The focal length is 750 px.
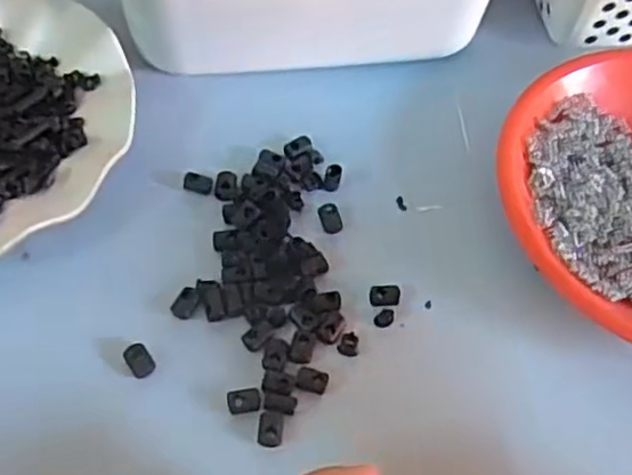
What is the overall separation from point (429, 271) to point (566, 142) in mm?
113

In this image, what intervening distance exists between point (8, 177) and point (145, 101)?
0.284 feet

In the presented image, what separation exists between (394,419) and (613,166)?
19.3 centimetres

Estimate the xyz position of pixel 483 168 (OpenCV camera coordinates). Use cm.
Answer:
(9.7, -4.0, 43.1)

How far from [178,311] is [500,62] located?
25.3 centimetres

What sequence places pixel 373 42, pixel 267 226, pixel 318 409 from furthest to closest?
pixel 373 42
pixel 267 226
pixel 318 409

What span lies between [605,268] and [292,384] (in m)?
0.174

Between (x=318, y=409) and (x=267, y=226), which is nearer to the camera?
(x=318, y=409)

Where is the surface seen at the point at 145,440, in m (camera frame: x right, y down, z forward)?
(-0.076, 0.091, 0.341)

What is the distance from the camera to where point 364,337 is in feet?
1.225

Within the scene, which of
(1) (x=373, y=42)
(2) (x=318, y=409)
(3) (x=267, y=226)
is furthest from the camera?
(1) (x=373, y=42)

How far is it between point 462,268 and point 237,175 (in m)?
0.131

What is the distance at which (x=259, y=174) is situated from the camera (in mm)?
410

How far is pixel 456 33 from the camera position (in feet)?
1.475

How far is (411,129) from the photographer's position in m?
0.442

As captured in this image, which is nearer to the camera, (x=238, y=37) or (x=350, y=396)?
(x=350, y=396)

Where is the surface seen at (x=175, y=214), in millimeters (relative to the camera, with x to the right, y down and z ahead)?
(-74, -12, 394)

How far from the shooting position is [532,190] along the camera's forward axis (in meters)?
0.404

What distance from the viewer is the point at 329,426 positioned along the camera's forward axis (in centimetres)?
35.3

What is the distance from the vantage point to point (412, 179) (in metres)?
0.425

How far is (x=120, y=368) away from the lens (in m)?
0.353

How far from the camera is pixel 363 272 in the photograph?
39.2 cm
